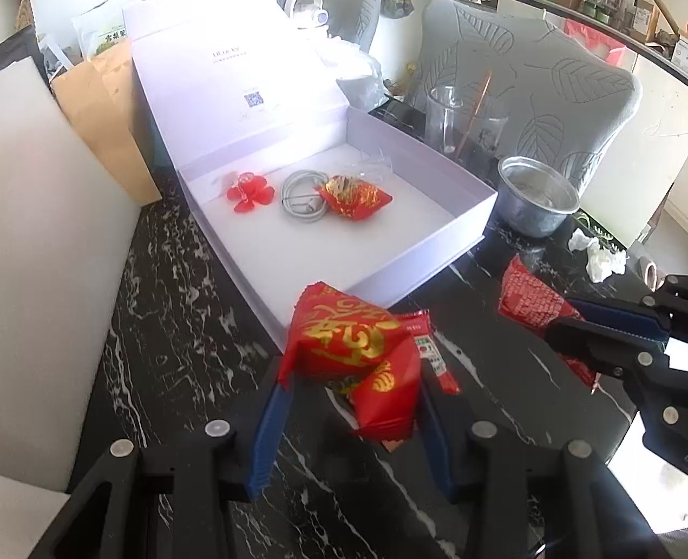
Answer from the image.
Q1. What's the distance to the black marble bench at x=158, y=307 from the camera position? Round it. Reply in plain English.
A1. Somewhere near 10 inches.

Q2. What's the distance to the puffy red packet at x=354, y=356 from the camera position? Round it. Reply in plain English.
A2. Somewhere near 4 inches.

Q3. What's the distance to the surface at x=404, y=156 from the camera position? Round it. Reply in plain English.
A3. Somewhere near 14 inches.

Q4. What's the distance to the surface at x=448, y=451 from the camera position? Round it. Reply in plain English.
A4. Somewhere near 3 inches.

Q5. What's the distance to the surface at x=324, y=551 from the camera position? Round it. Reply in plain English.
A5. Somewhere near 6 inches.

